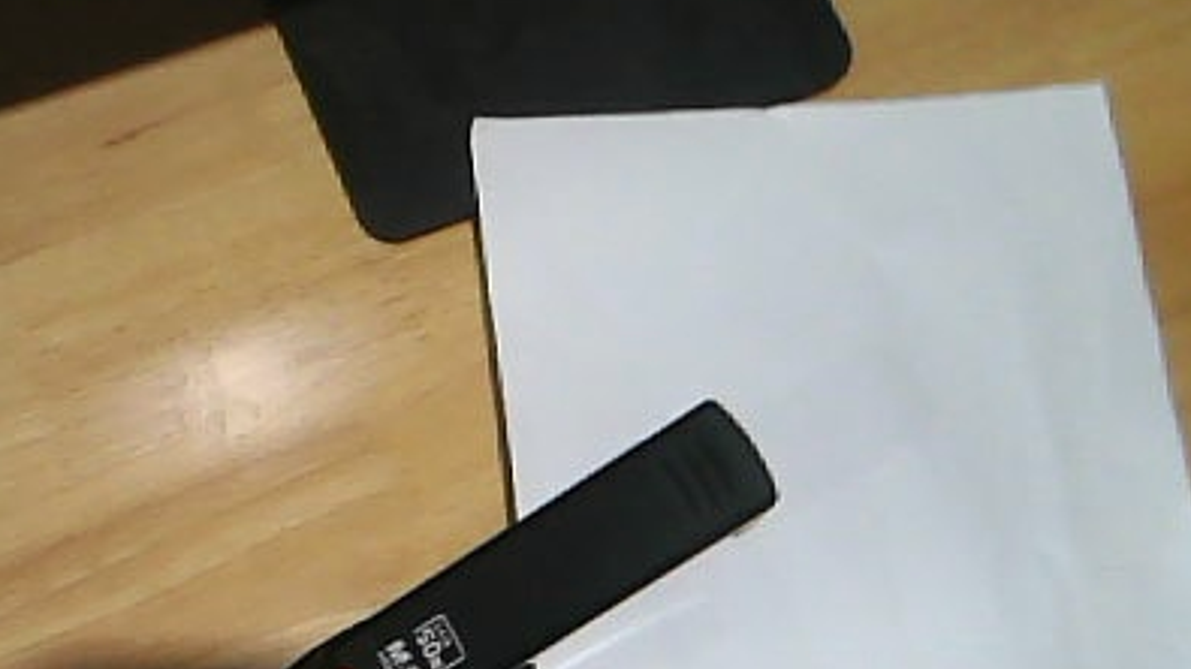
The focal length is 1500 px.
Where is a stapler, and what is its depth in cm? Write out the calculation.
Pixel: (538, 598)
Edges: (491, 539), (557, 643)
Span in the image = sqrt((557 - 491)^2 + (643 - 539)^2) = 123 px
Physical span: about 3.2 cm
Distance from the camera = focal length * physical span / span in the image = 1500 * 3.2 / 123 = 39.0 cm
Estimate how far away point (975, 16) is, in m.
0.50
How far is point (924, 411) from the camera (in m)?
0.46
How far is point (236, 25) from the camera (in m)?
0.50
